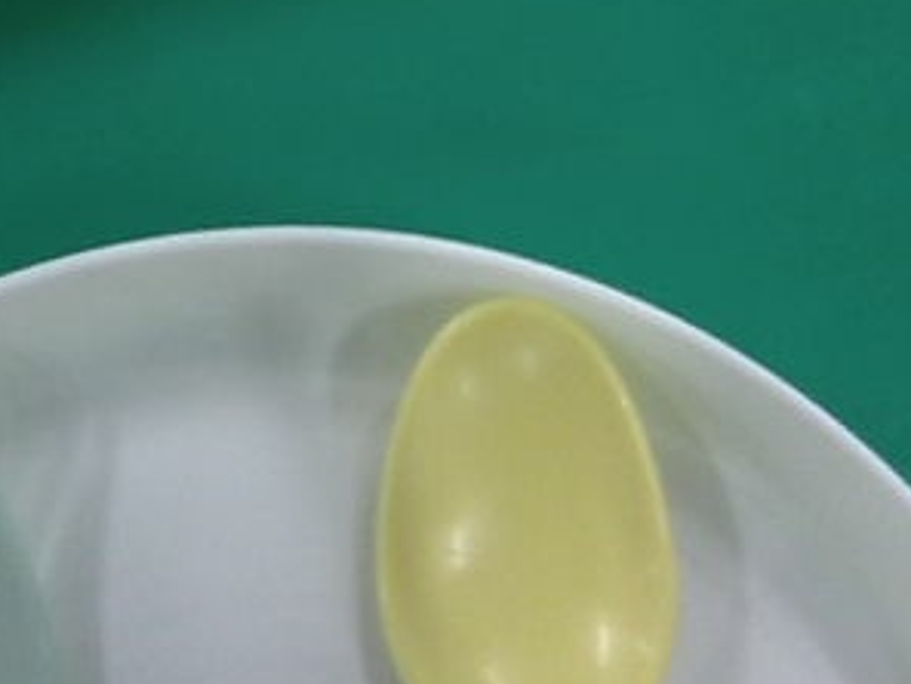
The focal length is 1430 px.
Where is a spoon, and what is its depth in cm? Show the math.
Pixel: (521, 525)
Opposite edges: (380, 596), (675, 596)
Apparent span = 675 - 380 = 295 px
True span ≈ 3.3 cm
Distance from the camera = focal length · true span / apparent span = 1430 · 3.3 / 295 = 16.0 cm
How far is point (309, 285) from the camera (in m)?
0.160
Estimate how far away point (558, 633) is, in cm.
15.5
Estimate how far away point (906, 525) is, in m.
0.158
